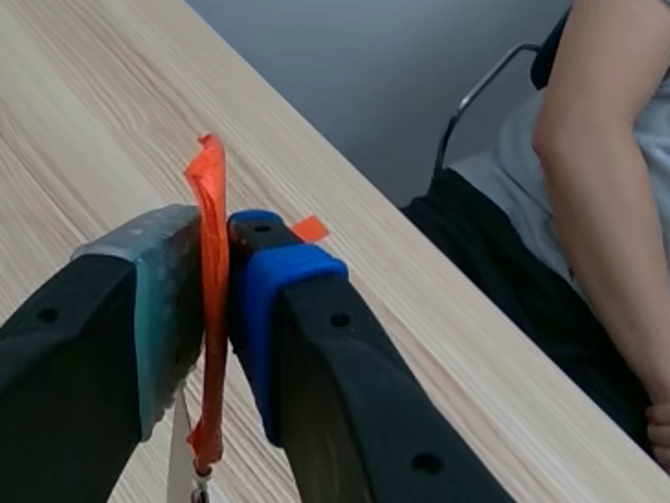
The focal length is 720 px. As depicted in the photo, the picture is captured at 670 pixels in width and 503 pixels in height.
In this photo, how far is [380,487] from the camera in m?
0.065

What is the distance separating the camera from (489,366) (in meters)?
0.510

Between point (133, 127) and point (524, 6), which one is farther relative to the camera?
point (524, 6)

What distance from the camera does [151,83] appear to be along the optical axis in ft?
1.889

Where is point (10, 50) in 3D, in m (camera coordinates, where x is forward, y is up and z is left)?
(0.552, 0.161, 0.261)

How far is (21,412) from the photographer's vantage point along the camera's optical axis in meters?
0.073

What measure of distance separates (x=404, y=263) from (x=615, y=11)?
35.2 centimetres

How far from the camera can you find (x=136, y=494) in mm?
392

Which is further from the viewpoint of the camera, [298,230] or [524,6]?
[524,6]

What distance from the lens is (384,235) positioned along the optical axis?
0.551 meters

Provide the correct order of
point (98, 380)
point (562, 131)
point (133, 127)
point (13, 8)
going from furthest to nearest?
point (562, 131) → point (13, 8) → point (133, 127) → point (98, 380)

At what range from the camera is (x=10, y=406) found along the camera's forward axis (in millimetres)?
71

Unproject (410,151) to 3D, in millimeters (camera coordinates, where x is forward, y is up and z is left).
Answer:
(1180, 164, -121)

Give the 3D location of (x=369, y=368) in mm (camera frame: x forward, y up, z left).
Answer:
(80, -13, -4)

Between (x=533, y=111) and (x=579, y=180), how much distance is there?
17.1 cm

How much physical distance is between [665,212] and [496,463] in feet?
1.172

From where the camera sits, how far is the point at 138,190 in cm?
51.0

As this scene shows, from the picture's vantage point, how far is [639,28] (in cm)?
68.2

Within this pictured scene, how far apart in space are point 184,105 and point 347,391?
52.6cm

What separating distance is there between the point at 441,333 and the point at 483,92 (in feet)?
1.915

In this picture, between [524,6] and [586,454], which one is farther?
[524,6]

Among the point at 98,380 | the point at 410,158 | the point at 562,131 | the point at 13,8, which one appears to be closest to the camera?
the point at 98,380

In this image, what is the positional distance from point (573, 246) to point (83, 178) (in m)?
0.458
